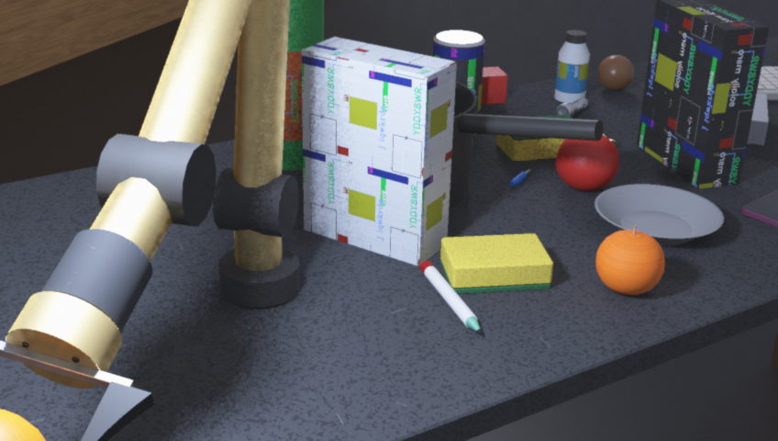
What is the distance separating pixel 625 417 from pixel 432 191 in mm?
1314

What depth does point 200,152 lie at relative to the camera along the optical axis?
725 mm

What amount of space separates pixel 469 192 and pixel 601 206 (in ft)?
0.54

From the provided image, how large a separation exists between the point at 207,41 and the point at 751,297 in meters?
0.61

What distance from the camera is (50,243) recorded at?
1101mm

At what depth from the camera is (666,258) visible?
110.4 centimetres

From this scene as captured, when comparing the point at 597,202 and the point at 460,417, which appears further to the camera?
the point at 597,202

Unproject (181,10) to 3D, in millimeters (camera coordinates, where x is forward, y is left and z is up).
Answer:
(5028, 1025, 1034)

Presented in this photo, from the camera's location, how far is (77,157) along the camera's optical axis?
3416 millimetres

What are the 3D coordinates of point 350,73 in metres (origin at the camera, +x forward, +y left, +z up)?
(1.030, 0.038, 0.148)

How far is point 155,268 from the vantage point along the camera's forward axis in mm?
1057

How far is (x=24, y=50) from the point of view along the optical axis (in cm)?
413.3

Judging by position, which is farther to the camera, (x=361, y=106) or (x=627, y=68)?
(x=627, y=68)

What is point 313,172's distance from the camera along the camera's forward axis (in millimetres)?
1106

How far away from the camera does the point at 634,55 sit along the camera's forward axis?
4630 millimetres

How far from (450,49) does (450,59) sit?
15 millimetres
